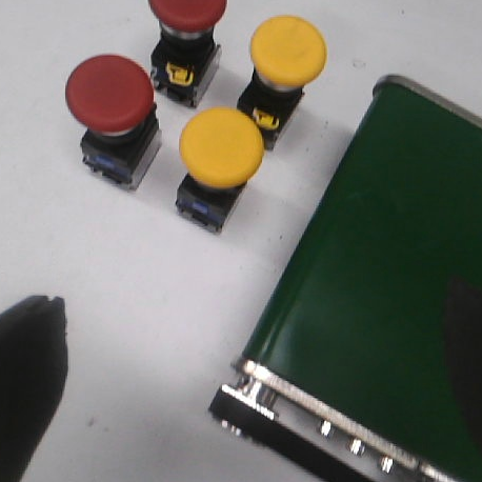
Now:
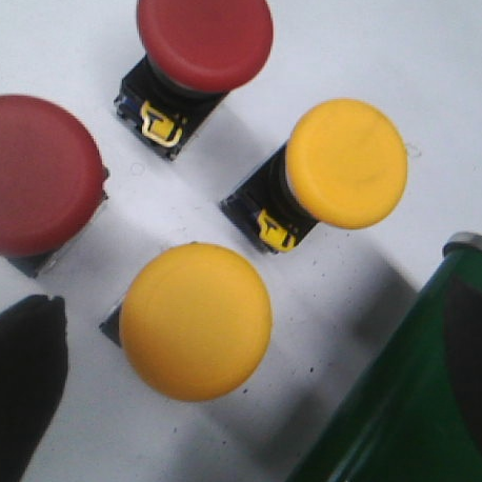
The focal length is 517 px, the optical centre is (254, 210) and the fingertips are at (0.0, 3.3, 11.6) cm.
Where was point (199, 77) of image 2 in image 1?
[190, 24]
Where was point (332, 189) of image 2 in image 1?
[280, 65]
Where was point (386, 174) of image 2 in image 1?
[311, 48]
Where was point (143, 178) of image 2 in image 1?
[180, 122]
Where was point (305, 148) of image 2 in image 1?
[259, 47]
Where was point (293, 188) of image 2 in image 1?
[261, 76]
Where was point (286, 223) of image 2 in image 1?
[271, 111]
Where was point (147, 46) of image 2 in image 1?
[159, 16]
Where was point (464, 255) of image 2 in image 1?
[384, 89]
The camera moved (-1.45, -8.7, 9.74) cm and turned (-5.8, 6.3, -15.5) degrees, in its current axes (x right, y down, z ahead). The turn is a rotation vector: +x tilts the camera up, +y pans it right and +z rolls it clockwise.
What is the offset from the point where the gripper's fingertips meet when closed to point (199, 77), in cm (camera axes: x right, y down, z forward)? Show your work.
In image 1: (190, 24)
Lens distortion: small
Without the rotation = (190, 24) rotated by (5.8, -6.3, 15.5) degrees = (191, -59)
Shift in y = -59 − 77 = -136 px
Pixels from centre = -59 − 210 = -269 px
Depth = (focal length × move down − pixels from centre × move ahead) ÷ shift = (517 × (-8.7) − (-269) × 9.74) ÷ (-136) = (-4497.9 − (-2620.06)) ÷ (-136) = -1877.84 ÷ (-136) = 13.8 cm
Right of the camera = (x − centre x) × depth ÷ focal length = (199 − 254) × 13.8 ÷ 517 = -1.5 cm
Down from the camera = (y − centre y) × depth ÷ focal length = (77 − 210) × 13.8 ÷ 517 = -3.6 cm
From the fingertips = (right, down, depth) − fingertips = (-1.5, -3.6, 13.8) − (0.0, 3.3, 11.6) = (-1.5, -6.9, 2.2) cm
Is that point where the fingertips would close? no
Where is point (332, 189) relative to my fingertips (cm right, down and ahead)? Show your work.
In image 1: (280, 65)
Lens distortion: small
Without the rotation = (280, 65) rotated by (5.8, -6.3, 15.5) degrees = (270, 13)
Shift in y = 13 − 189 = -176 px
Pixels from centre = 13 − 210 = -197 px
Depth = (focal length × move down − pixels from centre × move ahead) ÷ shift = (517 × (-8.7) − (-197) × 9.74) ÷ (-176) = (-4497.9 − (-1918.78)) ÷ (-176) = -2579.12 ÷ (-176) = 14.7 cm
Right of the camera = (x − centre x) × depth ÷ focal length = (332 − 254) × 14.7 ÷ 517 = 2.2 cm
Down from the camera = (y − centre y) × depth ÷ focal length = (189 − 210) × 14.7 ÷ 517 = -0.6 cm
From the fingertips = (right, down, depth) − fingertips = (2.2, -0.6, 14.7) − (0.0, 3.3, 11.6) = (2.2, -3.9, 3.1) cm
Is that point where the fingertips would close? no
